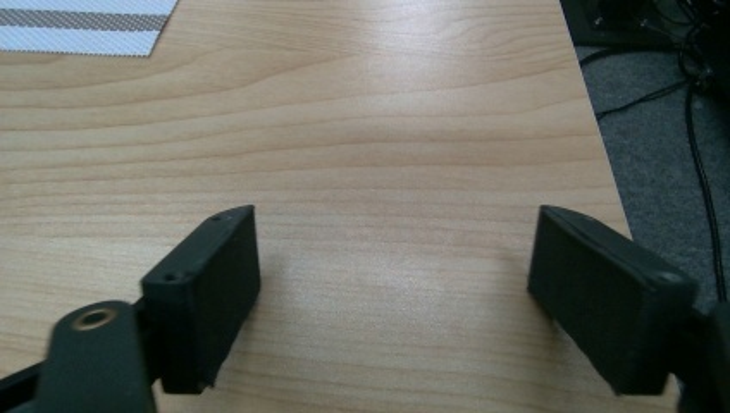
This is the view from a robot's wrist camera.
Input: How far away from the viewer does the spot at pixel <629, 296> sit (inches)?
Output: Its depth is about 2.4 inches.
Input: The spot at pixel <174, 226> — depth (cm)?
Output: Somewhere near 11.2 centimetres.
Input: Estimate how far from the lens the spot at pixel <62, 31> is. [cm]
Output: It's roughly 15.6 centimetres from the lens.
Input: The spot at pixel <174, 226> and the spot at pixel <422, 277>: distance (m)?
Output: I'd say 0.075 metres.
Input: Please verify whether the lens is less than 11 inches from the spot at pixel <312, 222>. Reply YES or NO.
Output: YES
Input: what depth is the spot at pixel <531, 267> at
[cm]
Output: I'd estimate 10.1 centimetres.
